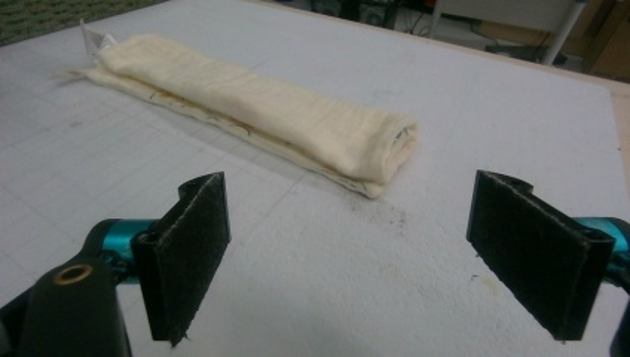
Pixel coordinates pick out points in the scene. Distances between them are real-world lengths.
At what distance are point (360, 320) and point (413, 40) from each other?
14.52 inches

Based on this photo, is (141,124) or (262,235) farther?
(141,124)

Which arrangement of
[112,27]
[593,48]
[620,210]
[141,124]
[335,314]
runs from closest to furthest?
[335,314] → [620,210] → [141,124] → [112,27] → [593,48]

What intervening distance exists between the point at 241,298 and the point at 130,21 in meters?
0.44

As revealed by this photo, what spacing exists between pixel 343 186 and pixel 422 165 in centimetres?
6.2

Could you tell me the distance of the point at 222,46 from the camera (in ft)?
1.23

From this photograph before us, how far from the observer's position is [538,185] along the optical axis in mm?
221

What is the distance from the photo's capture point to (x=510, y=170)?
0.758 ft

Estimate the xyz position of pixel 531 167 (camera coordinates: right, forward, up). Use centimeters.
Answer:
(15.8, 23.5, 0.8)

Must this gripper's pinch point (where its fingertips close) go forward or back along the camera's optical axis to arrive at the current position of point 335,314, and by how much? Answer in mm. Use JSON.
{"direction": "forward", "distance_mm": 39}

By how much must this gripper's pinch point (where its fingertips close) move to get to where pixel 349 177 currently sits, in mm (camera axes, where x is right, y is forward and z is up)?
(14, 98, 7)

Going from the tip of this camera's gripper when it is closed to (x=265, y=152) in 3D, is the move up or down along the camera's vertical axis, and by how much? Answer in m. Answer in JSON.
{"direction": "up", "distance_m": 0.025}

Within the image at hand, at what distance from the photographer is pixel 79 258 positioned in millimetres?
63

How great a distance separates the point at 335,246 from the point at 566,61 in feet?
7.96

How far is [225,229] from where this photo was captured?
10.0 centimetres

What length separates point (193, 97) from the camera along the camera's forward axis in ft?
0.83

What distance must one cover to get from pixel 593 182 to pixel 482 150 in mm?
75

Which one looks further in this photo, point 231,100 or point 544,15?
point 544,15

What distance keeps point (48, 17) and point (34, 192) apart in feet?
1.01

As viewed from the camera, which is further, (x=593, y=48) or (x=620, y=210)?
(x=593, y=48)

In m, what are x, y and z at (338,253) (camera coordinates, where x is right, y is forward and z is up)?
(0.013, 0.176, -0.041)

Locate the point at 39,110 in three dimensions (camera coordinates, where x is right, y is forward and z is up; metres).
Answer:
(-0.229, 0.266, 0.056)

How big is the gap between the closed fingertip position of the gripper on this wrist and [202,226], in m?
0.05

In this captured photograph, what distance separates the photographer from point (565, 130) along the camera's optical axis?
0.892 ft

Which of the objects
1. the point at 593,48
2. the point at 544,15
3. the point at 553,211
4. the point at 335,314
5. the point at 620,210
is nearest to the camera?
the point at 553,211

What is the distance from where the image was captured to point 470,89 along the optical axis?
31.9cm

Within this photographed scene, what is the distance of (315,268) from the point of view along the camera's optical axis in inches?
6.62
